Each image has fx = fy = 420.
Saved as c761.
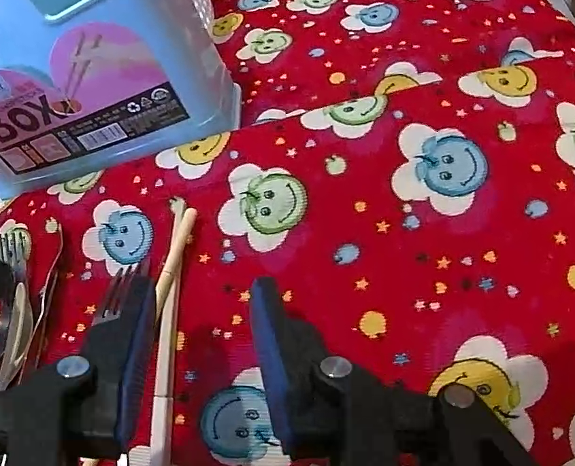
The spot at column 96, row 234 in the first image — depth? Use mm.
190 mm

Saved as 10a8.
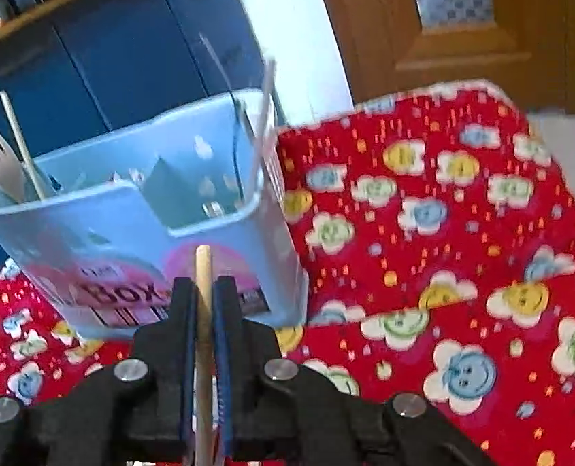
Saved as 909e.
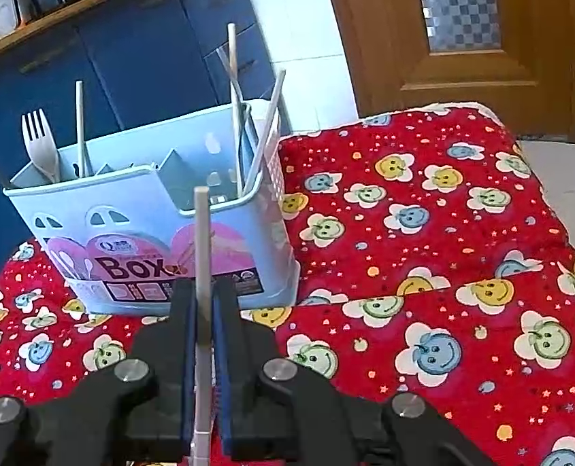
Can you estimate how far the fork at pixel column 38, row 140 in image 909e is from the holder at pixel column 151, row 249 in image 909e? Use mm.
142 mm

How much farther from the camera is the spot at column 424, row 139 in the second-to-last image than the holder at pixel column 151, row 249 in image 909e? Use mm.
107 mm

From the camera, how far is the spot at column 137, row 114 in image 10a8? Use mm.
896 mm

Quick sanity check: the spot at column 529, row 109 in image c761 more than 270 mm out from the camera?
no

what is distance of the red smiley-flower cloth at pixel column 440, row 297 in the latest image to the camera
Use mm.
254 mm

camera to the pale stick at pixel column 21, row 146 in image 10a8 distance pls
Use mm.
251 mm

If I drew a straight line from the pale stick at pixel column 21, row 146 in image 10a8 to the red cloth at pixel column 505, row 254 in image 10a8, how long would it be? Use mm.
345 mm

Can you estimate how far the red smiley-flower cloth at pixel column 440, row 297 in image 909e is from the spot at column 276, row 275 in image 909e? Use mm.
111 mm

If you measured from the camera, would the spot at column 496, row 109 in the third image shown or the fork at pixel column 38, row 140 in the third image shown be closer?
the fork at pixel column 38, row 140 in the third image shown

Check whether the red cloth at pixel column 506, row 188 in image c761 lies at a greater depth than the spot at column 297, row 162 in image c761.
no

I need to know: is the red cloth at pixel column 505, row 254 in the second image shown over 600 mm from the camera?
no

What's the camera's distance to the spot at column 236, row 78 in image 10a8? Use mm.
1280 mm

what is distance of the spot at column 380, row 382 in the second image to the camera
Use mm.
211 mm

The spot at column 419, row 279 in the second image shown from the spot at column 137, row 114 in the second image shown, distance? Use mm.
824 mm

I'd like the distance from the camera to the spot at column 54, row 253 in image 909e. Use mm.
286 mm

